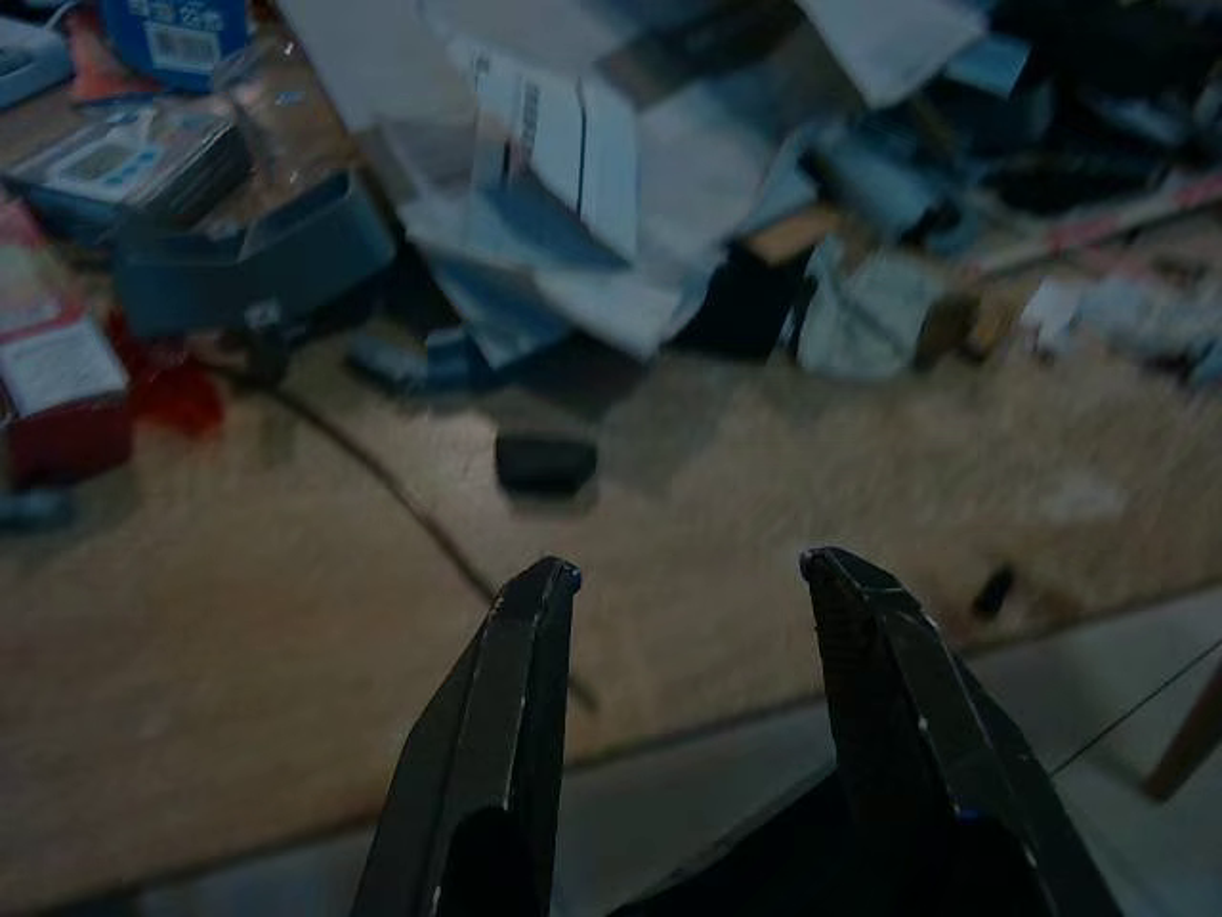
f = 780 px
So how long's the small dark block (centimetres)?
3.4

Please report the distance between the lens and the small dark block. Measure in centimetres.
25.7

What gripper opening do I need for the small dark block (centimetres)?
2.1

